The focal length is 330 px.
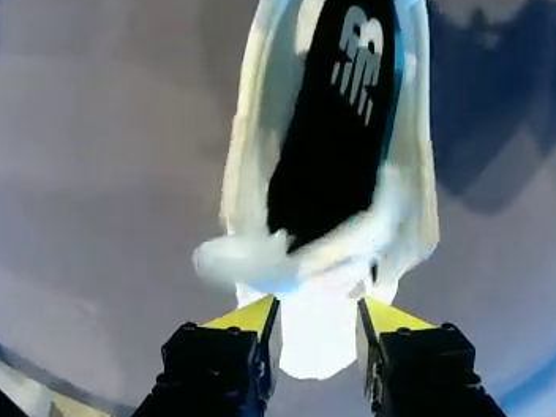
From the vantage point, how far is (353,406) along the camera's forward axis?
33.3cm

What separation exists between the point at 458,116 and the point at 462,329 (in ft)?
0.688

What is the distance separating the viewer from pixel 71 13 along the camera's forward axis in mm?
185

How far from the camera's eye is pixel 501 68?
0.179 m

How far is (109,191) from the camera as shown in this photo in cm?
24.1

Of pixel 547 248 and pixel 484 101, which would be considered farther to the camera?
pixel 547 248

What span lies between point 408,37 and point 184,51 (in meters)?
0.149

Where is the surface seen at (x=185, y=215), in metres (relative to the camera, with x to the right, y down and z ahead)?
(-0.069, 0.006, 0.243)

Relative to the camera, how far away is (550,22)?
6.16 inches

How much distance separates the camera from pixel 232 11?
0.182 metres

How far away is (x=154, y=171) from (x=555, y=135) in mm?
315

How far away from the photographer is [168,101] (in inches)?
8.24

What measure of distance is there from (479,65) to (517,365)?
0.366 meters

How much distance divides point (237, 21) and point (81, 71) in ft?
0.415

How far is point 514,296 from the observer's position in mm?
258

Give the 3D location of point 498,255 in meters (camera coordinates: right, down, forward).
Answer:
(0.188, 0.045, 0.241)

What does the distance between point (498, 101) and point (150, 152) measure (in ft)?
0.829

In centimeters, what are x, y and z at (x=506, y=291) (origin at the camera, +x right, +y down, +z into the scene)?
(21.3, 8.6, 25.6)

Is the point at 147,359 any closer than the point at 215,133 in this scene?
No

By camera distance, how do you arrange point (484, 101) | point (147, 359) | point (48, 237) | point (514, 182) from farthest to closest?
1. point (147, 359)
2. point (48, 237)
3. point (514, 182)
4. point (484, 101)

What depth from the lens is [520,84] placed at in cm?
18.1

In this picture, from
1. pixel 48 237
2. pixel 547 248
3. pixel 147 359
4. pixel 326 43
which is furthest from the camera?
pixel 147 359

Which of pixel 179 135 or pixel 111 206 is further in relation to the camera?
pixel 111 206
